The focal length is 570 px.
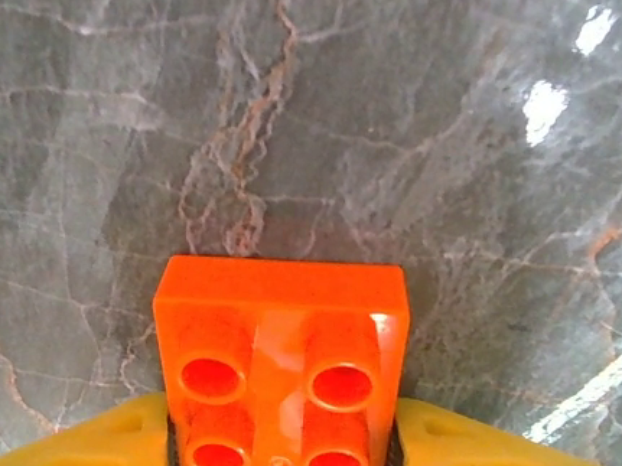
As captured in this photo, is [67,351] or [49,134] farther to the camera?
[67,351]

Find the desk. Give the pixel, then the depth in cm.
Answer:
(111, 87), 6.4 cm

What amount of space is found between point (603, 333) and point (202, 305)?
0.182 feet

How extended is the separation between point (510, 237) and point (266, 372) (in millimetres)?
36

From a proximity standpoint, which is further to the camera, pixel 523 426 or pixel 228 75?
pixel 523 426

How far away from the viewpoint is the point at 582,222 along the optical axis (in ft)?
0.23

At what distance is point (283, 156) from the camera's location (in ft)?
0.22

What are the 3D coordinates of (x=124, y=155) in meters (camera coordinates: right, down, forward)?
(-0.023, -0.010, 0.069)

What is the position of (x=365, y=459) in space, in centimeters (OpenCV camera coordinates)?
(0.7, 3.0, 7.7)

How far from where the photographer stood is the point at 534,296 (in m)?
0.08

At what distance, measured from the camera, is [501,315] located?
0.08 meters

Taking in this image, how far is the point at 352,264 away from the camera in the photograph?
0.07 meters

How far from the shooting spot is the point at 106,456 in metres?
0.07

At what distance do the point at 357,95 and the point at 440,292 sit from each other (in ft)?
0.10

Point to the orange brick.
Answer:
(280, 348)

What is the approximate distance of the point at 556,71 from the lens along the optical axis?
6.1cm

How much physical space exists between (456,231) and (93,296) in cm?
5.2

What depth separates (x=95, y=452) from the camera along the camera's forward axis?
2.80 inches
